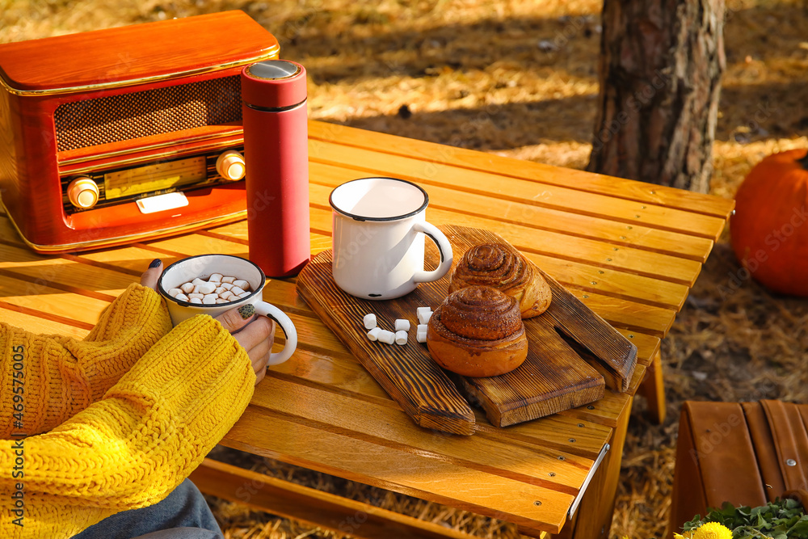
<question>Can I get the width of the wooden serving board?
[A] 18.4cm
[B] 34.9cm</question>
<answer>A</answer>
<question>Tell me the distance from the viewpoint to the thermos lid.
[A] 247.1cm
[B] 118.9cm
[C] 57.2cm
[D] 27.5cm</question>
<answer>B</answer>
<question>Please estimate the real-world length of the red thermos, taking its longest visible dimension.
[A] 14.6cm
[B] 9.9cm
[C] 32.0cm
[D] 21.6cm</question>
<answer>D</answer>
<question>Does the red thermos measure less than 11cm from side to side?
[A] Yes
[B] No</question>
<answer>A</answer>
